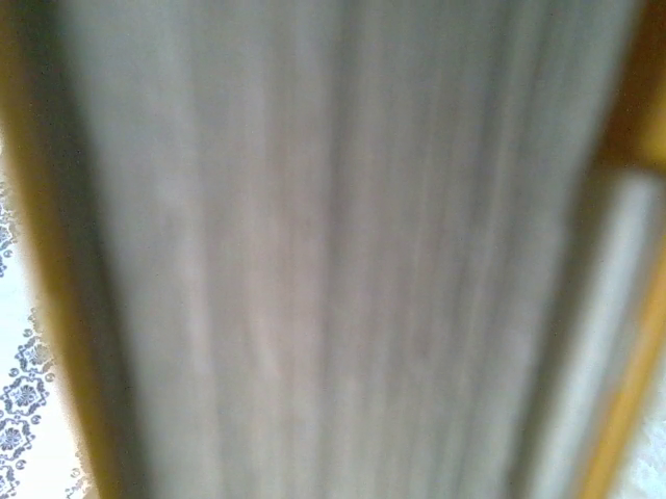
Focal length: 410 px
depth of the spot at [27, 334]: 58.0cm
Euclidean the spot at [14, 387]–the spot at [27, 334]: 7.2cm
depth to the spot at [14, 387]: 56.0cm
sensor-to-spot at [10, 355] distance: 57.0cm
